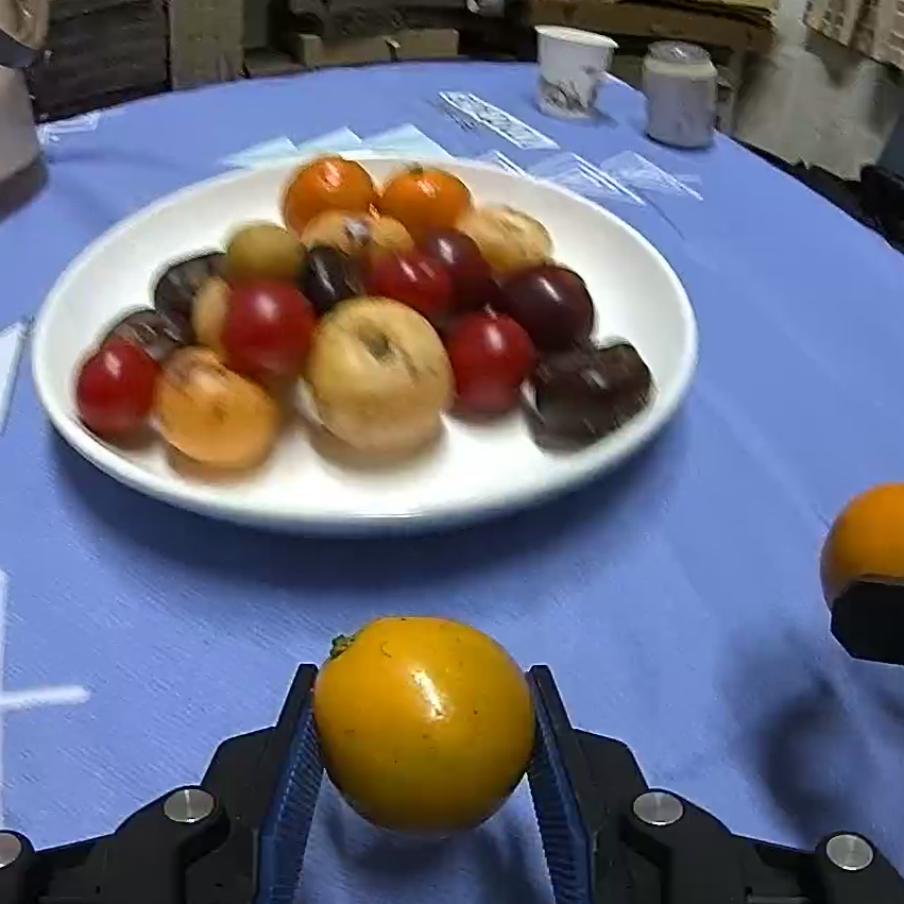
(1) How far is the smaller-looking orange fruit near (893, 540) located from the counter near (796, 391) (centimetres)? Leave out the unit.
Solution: 17.8
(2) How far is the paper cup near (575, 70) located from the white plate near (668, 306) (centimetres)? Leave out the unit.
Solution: 39.4
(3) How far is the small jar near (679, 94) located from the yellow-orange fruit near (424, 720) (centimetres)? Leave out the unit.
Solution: 57.0
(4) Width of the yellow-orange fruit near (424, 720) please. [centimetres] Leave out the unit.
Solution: 3.6
